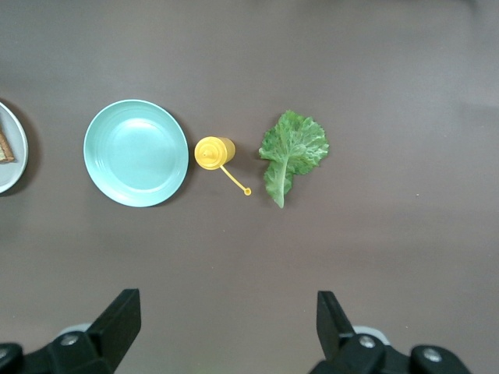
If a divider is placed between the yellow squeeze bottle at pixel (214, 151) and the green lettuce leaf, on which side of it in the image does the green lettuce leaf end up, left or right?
Right

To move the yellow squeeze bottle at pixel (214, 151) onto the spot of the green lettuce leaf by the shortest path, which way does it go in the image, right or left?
Right

